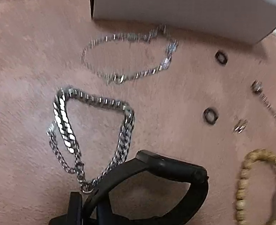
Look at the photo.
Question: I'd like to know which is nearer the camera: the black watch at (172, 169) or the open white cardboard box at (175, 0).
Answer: the black watch

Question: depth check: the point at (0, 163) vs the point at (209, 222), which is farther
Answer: the point at (209, 222)

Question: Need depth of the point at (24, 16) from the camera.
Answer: 16.4 cm

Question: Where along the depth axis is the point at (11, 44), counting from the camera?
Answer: 15.5 cm

